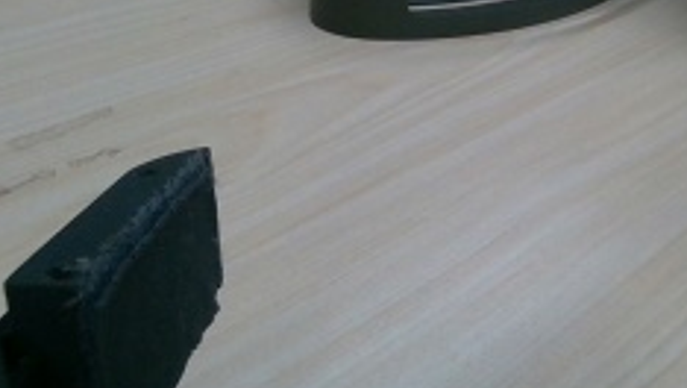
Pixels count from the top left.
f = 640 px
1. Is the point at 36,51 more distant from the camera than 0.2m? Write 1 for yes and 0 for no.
1
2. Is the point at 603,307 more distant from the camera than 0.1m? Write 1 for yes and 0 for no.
1
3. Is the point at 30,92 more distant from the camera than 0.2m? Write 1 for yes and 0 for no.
1
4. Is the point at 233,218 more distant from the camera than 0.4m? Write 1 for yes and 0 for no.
0
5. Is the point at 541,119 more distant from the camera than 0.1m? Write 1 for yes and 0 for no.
1
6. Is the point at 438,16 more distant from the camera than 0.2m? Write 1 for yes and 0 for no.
1
